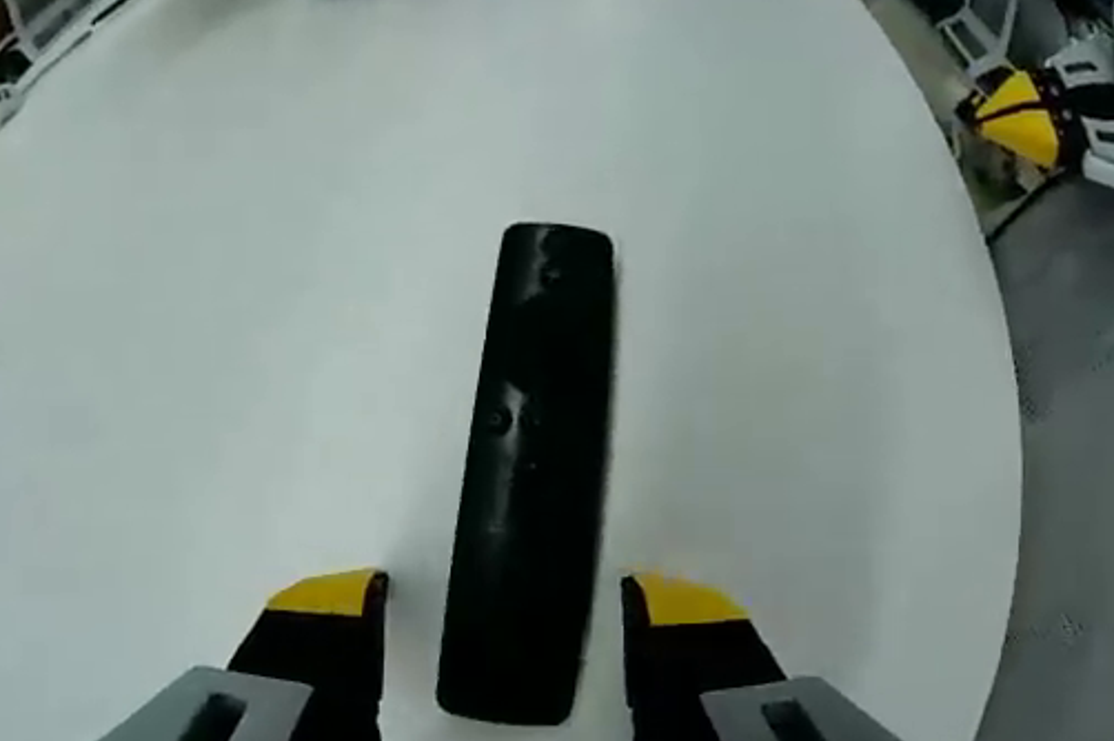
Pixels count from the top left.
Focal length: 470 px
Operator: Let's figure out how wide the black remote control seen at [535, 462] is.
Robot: About 3.9 cm
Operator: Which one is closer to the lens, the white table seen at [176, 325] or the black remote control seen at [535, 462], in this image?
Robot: The black remote control
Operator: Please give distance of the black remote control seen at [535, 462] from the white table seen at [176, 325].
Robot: About 15.4 cm
